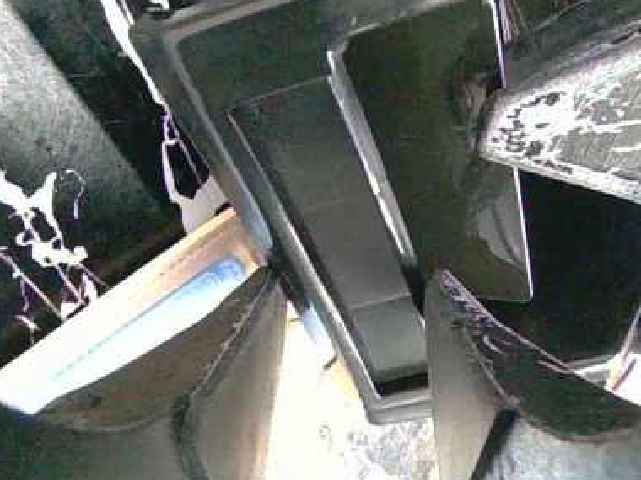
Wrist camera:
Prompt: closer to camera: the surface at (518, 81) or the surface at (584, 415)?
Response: Of the surface at (518, 81) and the surface at (584, 415), the camera is closer to the surface at (584, 415).

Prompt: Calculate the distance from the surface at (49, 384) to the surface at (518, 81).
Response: The direct distance between the surface at (49, 384) and the surface at (518, 81) works out to 4.0 inches.

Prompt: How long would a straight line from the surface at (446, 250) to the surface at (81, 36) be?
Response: The surface at (81, 36) lies at a distance from the surface at (446, 250) of about 3.3 inches.

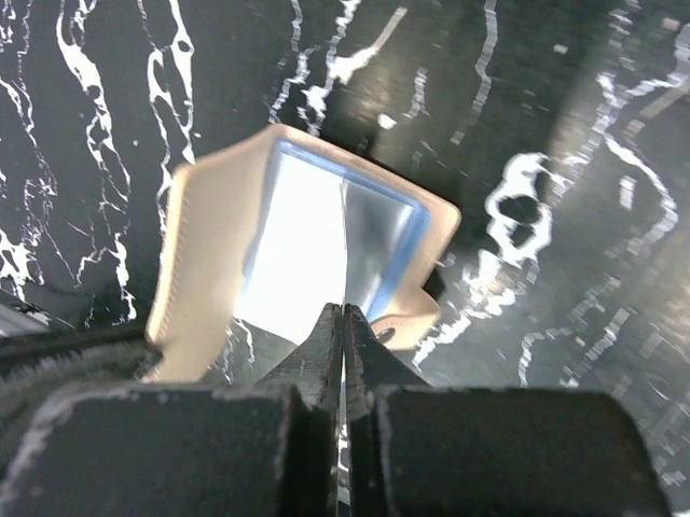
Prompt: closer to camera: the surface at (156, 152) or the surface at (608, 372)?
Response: Of the surface at (156, 152) and the surface at (608, 372), the camera is closer to the surface at (608, 372).

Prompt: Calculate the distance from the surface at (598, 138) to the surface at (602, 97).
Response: The direct distance between the surface at (598, 138) and the surface at (602, 97) works out to 0.5 inches.

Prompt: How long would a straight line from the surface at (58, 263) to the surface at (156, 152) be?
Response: The surface at (156, 152) lies at a distance from the surface at (58, 263) of about 4.8 inches.

